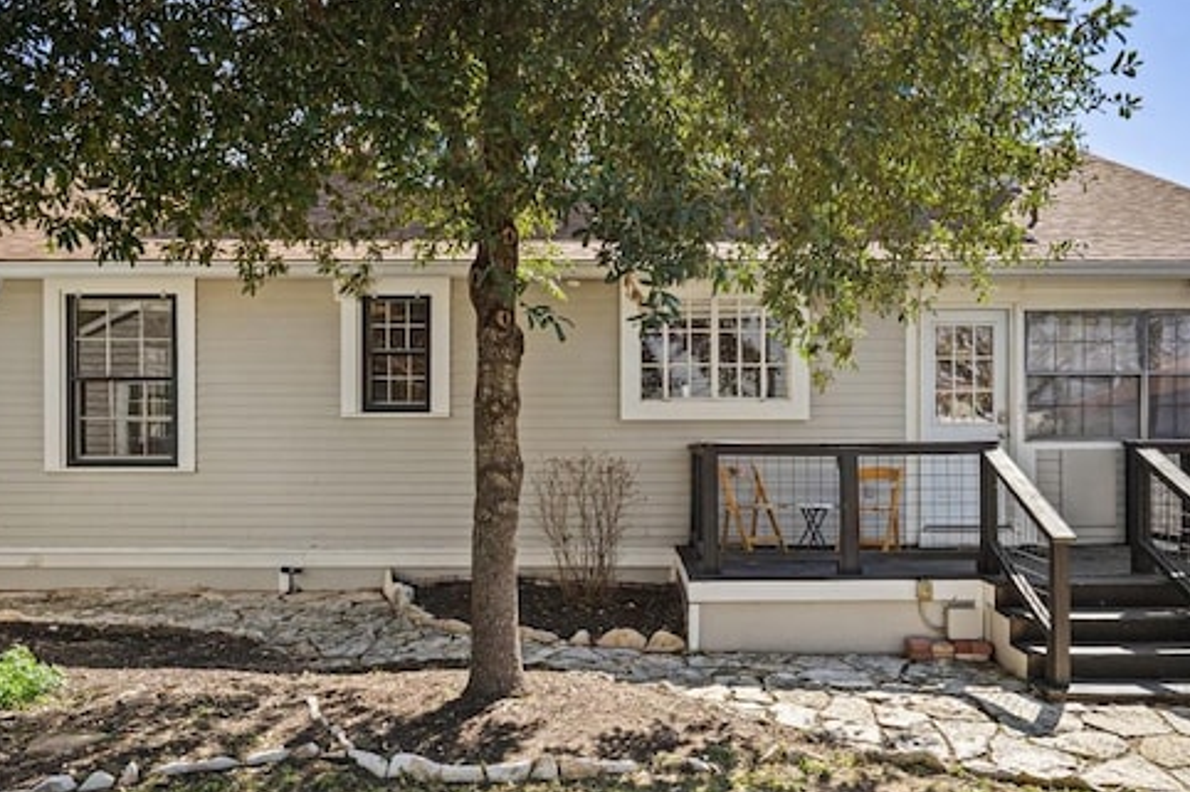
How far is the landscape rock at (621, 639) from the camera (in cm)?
683.2
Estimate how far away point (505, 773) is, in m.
4.137
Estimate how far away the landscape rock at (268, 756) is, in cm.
430.5
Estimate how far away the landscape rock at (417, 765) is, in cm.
414.5
